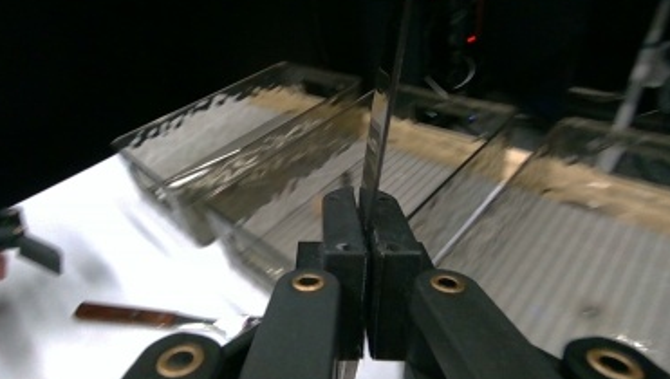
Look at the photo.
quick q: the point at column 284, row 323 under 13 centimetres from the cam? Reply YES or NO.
YES
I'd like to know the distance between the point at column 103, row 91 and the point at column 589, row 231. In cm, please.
Somewhere around 101.3 centimetres.
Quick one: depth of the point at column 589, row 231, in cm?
The point at column 589, row 231 sits about 34.2 centimetres away.
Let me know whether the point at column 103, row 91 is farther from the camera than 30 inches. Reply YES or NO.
YES
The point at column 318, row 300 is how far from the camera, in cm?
Approximately 6.5 centimetres.
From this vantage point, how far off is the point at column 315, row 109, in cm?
The depth is 43.2 centimetres.
